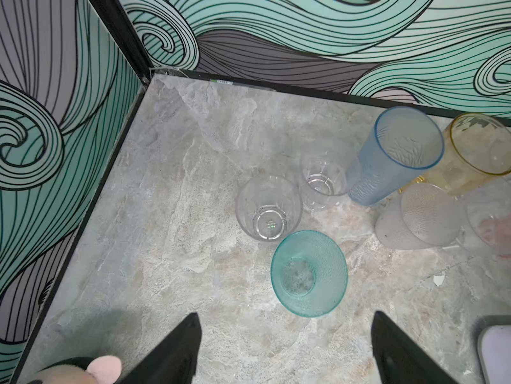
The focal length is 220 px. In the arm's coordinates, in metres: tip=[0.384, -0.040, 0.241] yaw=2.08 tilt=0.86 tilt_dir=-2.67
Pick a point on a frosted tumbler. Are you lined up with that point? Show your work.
Frosted tumbler: pixel (387, 167)
Spot straight below the gripper: (277, 302)
Offset right in the image: about 0.128 m
Offset up in the image: about 0.138 m
Image right, in the arm's axes = (cos(yaw), sin(yaw)) = (cos(2.08), sin(2.08)) = (-0.487, 0.873)
Image up, in the arm's axes = (-sin(yaw), cos(yaw)) = (-0.873, -0.487)
Move = offset right * image right + offset up * image up = 0.128 * (-0.487, 0.873) + 0.138 * (-0.873, -0.487) = (-0.183, 0.045) m
Target = tip + move = (0.384, -0.040) + (-0.183, 0.045) = (0.201, 0.005) m
Distance to move = sqrt((-0.183)^2 + 0.045^2) = 0.188 m
Lined up (within 0.02 m)? 0.188 >= 0.02, so no
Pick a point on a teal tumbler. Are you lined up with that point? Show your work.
Teal tumbler: pixel (308, 271)
Spot straight below the gripper: (277, 302)
Offset right in the image: about 0.048 m
Offset up in the image: about 0.041 m
Image right, in the arm's axes = (cos(yaw), sin(yaw)) = (cos(2.08), sin(2.08)) = (-0.487, 0.873)
Image up, in the arm's axes = (-sin(yaw), cos(yaw)) = (-0.873, -0.487)
Move = offset right * image right + offset up * image up = 0.048 * (-0.487, 0.873) + 0.041 * (-0.873, -0.487) = (-0.059, 0.022) m
Target = tip + move = (0.384, -0.040) + (-0.059, 0.022) = (0.325, -0.018) m
Distance to move = sqrt((-0.059)^2 + 0.022^2) = 0.063 m
Lined up (within 0.02 m)? 0.063 >= 0.02, so no
